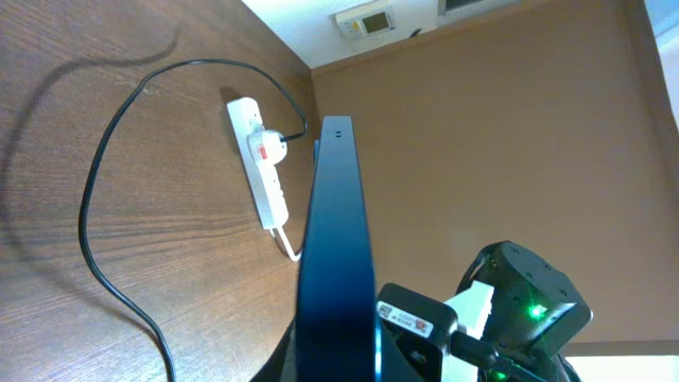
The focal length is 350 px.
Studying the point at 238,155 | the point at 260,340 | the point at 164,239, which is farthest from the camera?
the point at 238,155

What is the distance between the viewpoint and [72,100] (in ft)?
0.930

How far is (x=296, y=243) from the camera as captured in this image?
2.154ft

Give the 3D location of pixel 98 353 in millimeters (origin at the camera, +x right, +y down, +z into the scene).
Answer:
(-187, 125, 263)

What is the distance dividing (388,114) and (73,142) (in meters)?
0.756

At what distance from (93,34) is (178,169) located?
0.148 metres

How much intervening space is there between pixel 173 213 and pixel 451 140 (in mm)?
709

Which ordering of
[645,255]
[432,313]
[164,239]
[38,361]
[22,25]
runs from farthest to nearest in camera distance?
[645,255] > [164,239] > [22,25] > [38,361] > [432,313]

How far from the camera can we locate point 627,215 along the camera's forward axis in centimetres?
77.5

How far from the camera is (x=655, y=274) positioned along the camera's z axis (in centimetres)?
76.4

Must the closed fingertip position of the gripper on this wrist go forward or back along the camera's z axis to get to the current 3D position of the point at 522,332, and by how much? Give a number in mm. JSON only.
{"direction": "forward", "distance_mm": 132}

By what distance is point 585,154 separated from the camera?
79.8 centimetres

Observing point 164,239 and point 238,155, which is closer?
point 164,239

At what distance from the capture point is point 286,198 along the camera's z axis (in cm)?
65.4

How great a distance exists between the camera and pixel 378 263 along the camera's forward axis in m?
0.932

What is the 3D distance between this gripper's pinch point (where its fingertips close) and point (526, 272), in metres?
0.187

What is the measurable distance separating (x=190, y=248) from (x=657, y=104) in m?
0.980

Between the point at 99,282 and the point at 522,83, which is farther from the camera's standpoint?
the point at 522,83

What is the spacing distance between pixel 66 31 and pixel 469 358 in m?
0.387

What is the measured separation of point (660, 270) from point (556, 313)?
31.24 inches

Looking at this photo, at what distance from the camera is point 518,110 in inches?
33.00

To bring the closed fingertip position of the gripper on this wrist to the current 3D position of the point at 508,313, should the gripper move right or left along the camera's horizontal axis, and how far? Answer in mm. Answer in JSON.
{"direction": "right", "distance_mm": 113}

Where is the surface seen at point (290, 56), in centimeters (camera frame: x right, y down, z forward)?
(-12.1, -32.7, 83.4)

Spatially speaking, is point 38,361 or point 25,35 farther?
point 25,35

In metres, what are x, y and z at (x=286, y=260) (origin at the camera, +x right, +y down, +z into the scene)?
(-0.093, 0.121, 0.604)

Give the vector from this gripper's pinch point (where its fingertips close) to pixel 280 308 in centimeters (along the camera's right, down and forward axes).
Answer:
(-9.4, 15.3, 45.5)

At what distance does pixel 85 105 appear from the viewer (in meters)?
0.293
